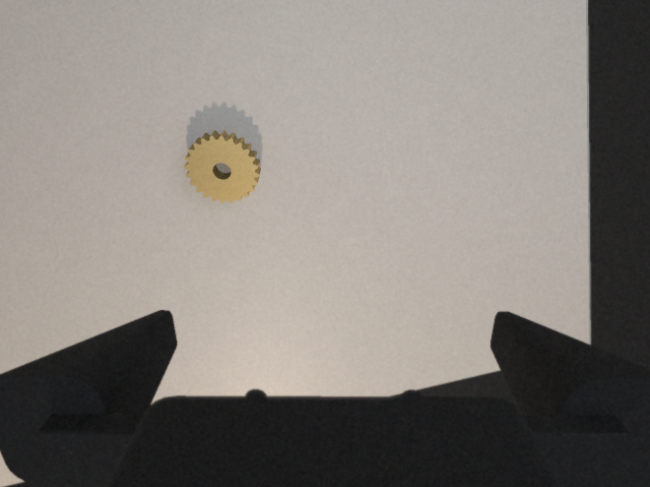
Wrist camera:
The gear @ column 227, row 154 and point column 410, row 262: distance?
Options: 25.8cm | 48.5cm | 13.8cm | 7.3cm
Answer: 13.8cm
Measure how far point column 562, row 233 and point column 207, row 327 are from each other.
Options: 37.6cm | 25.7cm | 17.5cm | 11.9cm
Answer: 25.7cm
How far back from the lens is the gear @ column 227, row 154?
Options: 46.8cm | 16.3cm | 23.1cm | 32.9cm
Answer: 23.1cm
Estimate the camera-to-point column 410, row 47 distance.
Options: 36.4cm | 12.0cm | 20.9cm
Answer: 20.9cm
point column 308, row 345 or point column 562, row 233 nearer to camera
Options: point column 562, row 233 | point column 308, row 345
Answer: point column 562, row 233
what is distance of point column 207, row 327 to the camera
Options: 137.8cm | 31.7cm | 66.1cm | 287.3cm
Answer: 31.7cm
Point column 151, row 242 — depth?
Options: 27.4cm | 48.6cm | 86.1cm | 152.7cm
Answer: 27.4cm
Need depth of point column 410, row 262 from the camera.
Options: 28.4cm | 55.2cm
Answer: 28.4cm
